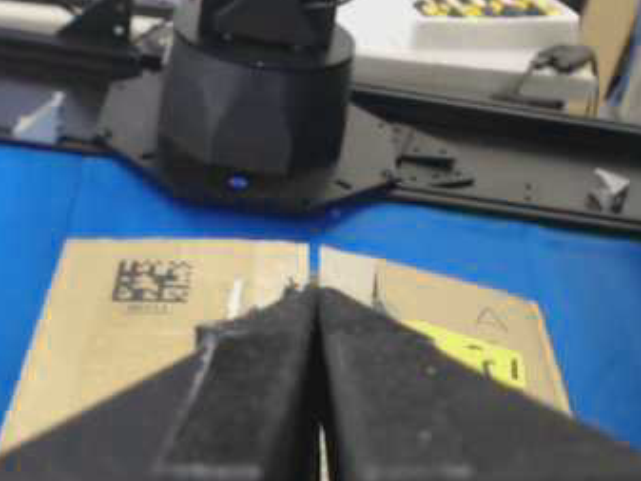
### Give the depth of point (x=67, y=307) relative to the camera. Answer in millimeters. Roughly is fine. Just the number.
479

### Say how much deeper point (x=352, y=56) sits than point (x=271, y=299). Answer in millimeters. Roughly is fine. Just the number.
316

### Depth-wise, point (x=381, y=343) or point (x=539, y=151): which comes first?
point (x=381, y=343)

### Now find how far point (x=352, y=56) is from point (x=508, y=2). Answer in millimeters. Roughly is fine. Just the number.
554

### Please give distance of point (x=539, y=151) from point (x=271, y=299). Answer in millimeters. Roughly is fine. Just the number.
523

